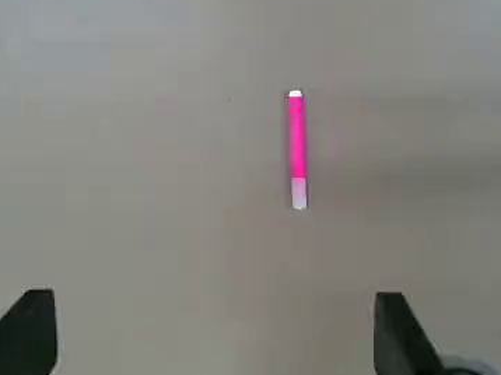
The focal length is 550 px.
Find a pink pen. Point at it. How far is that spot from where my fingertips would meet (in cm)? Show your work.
Where the fingertips would meet: pixel (218, 300), depth: about 15.6 cm
Pink pen: pixel (297, 147), depth: about 60.5 cm
Ahead = object depth - fingertip depth = 60.5 - 15.6 = 44.9 cm
Right of the fingertips: about 6.4 cm
Down from the fingertips: about -2.4 cm
Straight-line distance = sqrt(ahead^2 + right^2 + down^2) = sqrt(44.9^2 + 6.4^2 + (-2.4)^2) = 45.4 cm
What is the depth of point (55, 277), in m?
0.639
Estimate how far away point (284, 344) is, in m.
0.644
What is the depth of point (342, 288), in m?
0.633
